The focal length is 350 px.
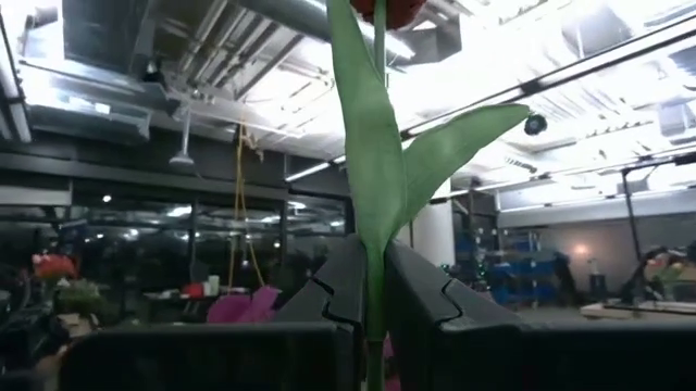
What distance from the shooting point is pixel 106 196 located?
166.61 inches

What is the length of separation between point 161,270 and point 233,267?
34.44 inches

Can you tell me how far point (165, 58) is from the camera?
10.666 ft

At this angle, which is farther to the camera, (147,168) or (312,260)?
(312,260)

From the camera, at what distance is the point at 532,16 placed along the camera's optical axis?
8.858 ft

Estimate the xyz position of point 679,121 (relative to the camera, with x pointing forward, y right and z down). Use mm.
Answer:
(3694, 3531, -754)

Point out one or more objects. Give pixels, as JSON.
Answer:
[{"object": "held red flower", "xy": [383, 11]}]

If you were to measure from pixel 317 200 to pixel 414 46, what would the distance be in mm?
2994

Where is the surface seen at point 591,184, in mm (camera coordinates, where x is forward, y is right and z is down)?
(4490, 3150, -105)

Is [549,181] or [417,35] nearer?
[417,35]

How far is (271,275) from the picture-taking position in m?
4.977

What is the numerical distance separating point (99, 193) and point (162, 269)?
3.870 feet

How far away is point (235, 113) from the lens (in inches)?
166.05

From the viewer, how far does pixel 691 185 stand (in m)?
3.948

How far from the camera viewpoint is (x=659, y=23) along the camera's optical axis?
8.029 ft

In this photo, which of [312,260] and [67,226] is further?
[312,260]

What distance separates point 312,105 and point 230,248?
2231mm

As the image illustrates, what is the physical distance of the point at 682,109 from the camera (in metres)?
3.669
